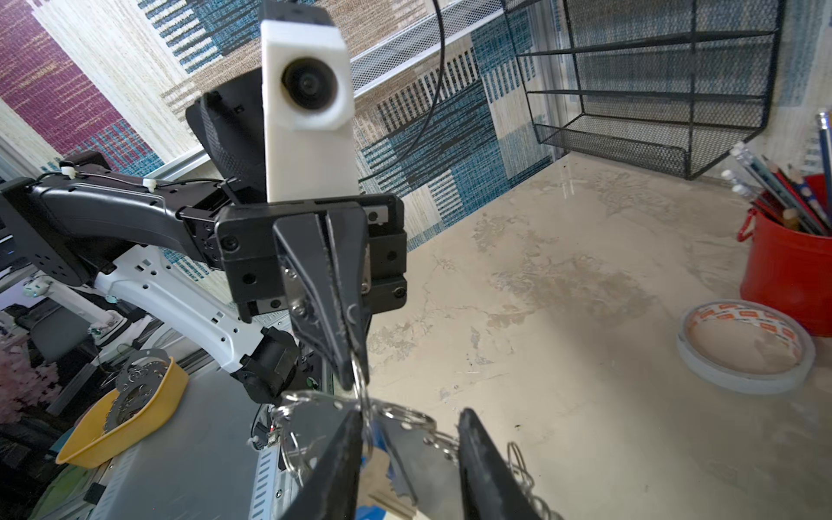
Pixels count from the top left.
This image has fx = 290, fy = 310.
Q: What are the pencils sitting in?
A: The red bucket
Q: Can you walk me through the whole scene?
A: A black and white robot arm with a camera on top reaches over a mottled beige surface, its gripper holding a thin metal wire item. A roll of tape, a red bucket of pencils and a black mesh rack sit on the surface to the right. On the left there's a yellow bin with metal parts, and patterned fabric or carpet covers the background.
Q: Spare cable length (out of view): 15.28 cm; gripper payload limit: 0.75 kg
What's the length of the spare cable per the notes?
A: The spare cable is 15.28 cm long.
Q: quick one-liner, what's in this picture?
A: A wrist-camera style view of a robot arm gripping a wire item beside a beige worktop with tape, pencils and a mesh rack.
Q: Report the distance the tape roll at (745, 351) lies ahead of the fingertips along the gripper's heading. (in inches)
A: 6.4
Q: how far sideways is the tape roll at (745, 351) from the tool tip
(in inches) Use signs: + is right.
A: 13.6
